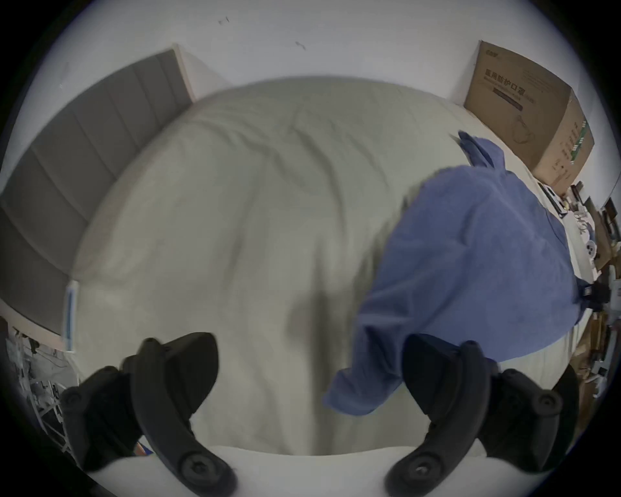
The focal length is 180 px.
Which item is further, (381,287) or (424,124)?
(424,124)

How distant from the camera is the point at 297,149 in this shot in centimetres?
27.9

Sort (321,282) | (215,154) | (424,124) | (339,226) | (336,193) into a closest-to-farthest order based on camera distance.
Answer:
(321,282) → (339,226) → (336,193) → (215,154) → (424,124)

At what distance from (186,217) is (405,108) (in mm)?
633

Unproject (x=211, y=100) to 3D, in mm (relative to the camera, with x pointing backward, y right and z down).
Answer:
(-643, -511, -761)

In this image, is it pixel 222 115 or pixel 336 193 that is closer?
pixel 336 193

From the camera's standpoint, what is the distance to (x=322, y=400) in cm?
12.2

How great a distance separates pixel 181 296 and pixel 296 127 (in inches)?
14.23

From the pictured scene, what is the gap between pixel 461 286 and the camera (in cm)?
14.7

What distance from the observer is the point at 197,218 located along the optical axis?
225mm

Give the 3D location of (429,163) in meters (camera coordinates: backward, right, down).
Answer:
(-0.255, 0.206, -0.150)

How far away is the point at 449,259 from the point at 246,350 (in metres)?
0.226

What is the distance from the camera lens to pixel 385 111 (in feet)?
1.220

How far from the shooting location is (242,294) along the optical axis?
0.172 metres

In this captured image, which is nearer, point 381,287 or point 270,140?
point 381,287

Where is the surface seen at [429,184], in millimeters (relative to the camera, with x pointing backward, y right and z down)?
(-217, 169, -93)

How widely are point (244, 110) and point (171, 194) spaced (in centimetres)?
36.4

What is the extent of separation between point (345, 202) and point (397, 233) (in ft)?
0.239

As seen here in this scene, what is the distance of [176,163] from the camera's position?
0.317 metres

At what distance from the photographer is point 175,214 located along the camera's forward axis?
0.235m

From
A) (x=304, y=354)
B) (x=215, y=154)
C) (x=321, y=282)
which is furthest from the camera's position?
(x=215, y=154)

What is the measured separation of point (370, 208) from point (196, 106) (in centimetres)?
104.7

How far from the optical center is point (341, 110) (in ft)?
1.209
